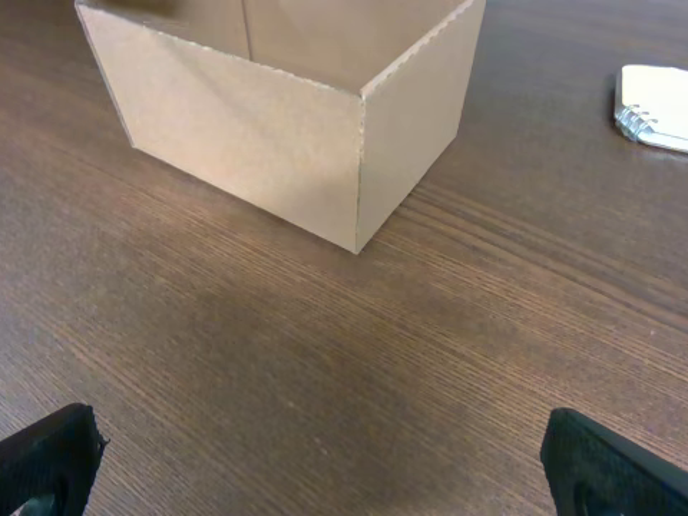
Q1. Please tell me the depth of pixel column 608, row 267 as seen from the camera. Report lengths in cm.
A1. Maybe 26.4 cm.

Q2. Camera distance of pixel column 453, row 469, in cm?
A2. The depth is 19.8 cm.

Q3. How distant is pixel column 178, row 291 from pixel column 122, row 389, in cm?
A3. 5.9 cm

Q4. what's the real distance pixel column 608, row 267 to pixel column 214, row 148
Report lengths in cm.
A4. 23.5 cm

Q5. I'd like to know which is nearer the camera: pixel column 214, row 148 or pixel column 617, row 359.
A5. Pixel column 617, row 359.

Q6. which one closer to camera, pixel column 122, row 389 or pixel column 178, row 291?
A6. Pixel column 122, row 389, it seems.

